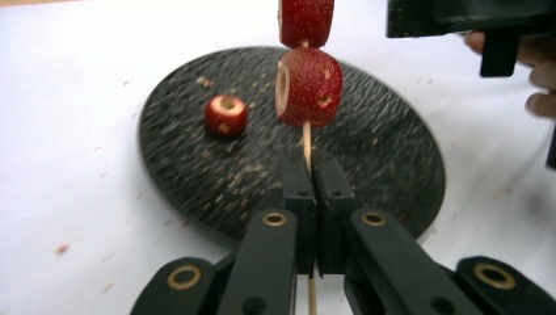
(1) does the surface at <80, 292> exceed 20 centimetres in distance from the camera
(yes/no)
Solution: No.
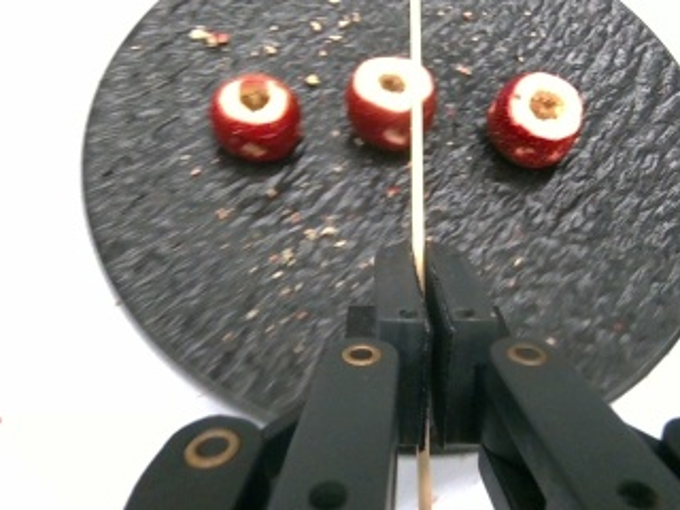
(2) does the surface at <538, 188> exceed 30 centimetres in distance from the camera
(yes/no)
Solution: No.
